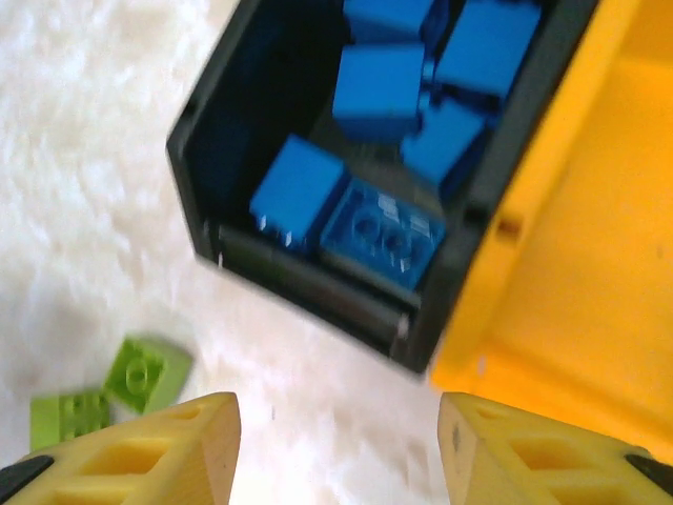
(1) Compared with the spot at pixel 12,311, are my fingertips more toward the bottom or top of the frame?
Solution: bottom
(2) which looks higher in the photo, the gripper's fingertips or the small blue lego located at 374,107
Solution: the small blue lego located at 374,107
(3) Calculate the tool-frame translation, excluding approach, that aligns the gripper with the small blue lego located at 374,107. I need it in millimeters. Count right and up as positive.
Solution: [+17, +52]
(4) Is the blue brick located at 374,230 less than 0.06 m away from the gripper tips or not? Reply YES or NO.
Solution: NO
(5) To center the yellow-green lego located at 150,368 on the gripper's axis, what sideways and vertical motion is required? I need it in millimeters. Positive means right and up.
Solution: [-96, -72]
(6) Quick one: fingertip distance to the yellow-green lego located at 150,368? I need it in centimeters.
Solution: 15.5
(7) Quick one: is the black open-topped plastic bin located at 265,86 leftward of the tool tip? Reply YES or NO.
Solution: YES
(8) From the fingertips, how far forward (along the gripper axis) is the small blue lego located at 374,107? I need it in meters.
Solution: 0.123
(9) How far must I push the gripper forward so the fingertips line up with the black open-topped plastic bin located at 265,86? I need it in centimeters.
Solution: 12.7
